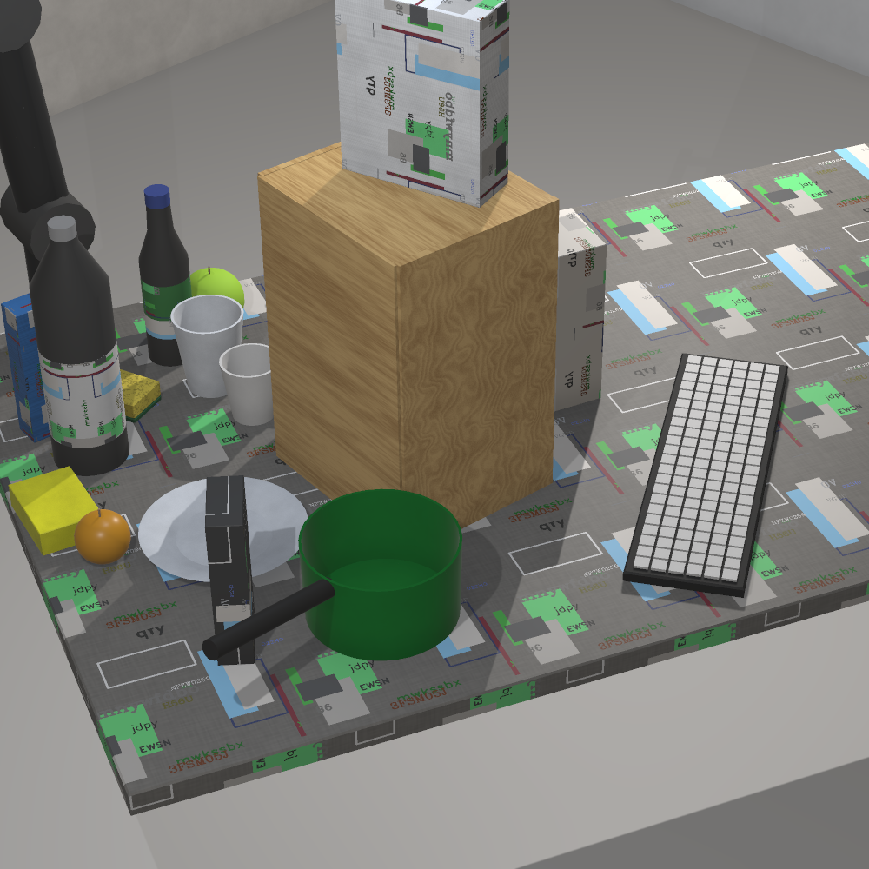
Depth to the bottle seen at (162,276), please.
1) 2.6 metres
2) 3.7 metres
1) 2.6 metres

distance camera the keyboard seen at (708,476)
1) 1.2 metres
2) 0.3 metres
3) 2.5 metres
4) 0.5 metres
3) 2.5 metres

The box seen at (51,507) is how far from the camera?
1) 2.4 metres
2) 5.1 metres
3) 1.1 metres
1) 2.4 metres

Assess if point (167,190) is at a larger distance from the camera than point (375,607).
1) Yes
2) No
1) Yes

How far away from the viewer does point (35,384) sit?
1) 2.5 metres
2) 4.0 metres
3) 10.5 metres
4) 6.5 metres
1) 2.5 metres

